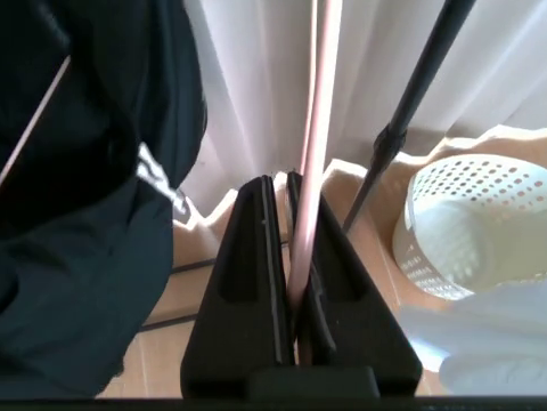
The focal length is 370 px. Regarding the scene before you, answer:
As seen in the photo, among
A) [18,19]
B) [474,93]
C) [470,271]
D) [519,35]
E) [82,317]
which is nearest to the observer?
[18,19]

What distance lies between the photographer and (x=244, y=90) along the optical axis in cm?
74.0

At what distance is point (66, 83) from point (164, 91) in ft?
0.42

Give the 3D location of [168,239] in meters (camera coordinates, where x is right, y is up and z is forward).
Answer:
(-0.149, -0.047, 0.522)

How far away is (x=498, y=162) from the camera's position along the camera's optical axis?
1.05m

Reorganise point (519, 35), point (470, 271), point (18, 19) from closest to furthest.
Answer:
point (18, 19), point (519, 35), point (470, 271)

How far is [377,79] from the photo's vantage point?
0.91 m

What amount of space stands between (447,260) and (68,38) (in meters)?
1.21

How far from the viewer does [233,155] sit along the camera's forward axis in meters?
0.99

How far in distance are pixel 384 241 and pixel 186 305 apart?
69.5 cm

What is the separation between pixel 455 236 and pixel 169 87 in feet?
3.63

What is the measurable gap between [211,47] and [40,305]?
448mm

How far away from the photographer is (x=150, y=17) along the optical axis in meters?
0.40

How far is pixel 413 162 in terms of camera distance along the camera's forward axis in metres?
1.38

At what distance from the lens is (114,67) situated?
346mm

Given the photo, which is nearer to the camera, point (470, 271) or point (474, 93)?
point (474, 93)

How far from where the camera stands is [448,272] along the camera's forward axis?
1209 mm

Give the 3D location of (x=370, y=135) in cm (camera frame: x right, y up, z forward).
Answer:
(28.7, 21.0, 113.6)

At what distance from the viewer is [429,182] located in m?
1.14

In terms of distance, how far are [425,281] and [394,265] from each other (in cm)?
17.0

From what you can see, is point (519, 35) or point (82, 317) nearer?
point (82, 317)

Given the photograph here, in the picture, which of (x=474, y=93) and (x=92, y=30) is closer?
(x=92, y=30)

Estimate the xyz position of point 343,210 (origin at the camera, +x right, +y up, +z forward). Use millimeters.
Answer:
(239, -16, 1316)
